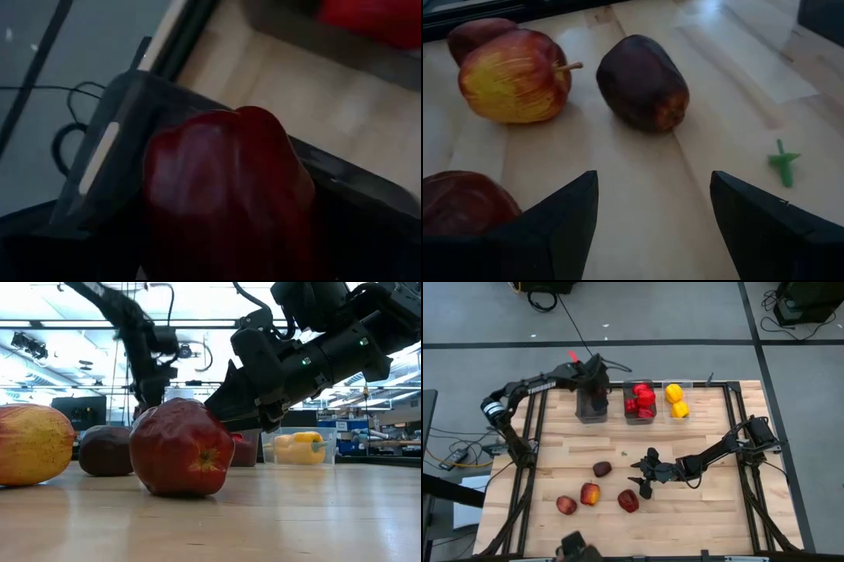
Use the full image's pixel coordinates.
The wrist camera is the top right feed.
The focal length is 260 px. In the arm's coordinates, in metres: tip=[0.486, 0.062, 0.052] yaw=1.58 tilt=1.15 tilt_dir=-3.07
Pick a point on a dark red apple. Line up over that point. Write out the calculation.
Dark red apple: pixel (445, 204)
Where the gripper would land: (665, 242)
Gap right in the image ≈ -0.084 m
Gap up in the image ≈ -0.009 m (measured parallel to the ground, though from here the point appears above the landing spot)
Image right, in the arm's axes = (cos(yaw), sin(yaw)) = (cos(1.58), sin(1.58)) = (-0.009, 1.000)
Image up, in the arm's axes = (-sin(yaw), cos(yaw)) = (-1.000, -0.009)
Move = gap right × image right + gap up × image up = -0.084 × (-0.009, 1.000) + (-0.009) × (-1.000, -0.009) = (0.010, -0.084) m
Goal = tip + move = (0.486, 0.062) + (0.010, -0.084) = (0.496, -0.022) m
Distance to move = √(0.010² + (-0.084)²) = 0.085 m
Lined up before the move (within 0.02 m)? 0.085 ≥ 0.02, so no
